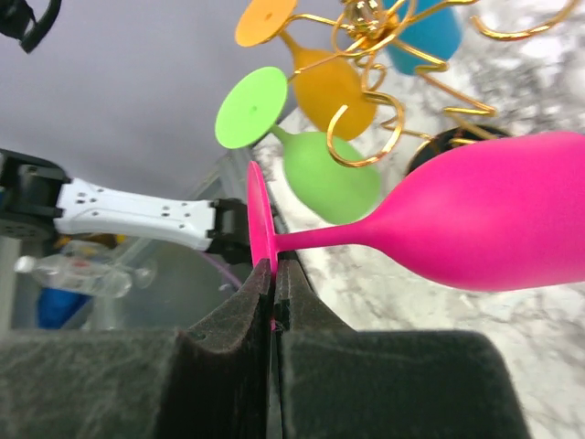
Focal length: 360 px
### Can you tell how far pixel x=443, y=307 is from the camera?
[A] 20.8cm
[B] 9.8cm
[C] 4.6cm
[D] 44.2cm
D

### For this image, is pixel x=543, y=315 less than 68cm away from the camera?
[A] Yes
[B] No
A

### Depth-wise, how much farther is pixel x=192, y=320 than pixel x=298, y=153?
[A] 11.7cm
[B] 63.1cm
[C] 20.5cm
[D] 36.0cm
D

